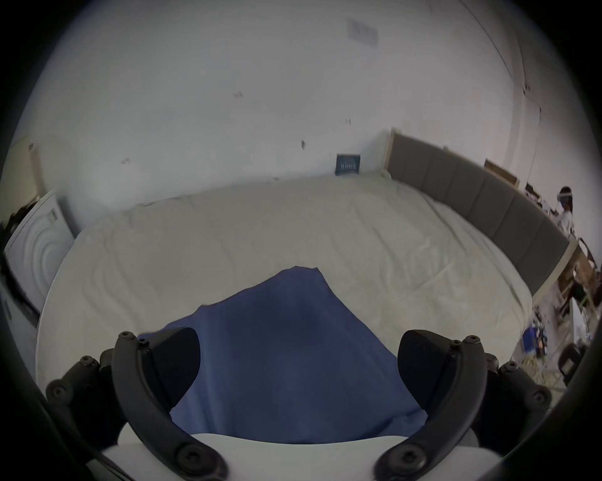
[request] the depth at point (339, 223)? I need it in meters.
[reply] about 0.573 meters
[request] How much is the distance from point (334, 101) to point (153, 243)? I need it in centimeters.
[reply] about 106.0 centimeters
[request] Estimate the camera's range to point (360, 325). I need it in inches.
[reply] about 12.3 inches
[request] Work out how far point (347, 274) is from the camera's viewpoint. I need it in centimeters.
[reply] about 41.2 centimeters
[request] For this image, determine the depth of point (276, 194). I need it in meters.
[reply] about 0.730 meters
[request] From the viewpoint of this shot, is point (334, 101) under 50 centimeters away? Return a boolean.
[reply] false
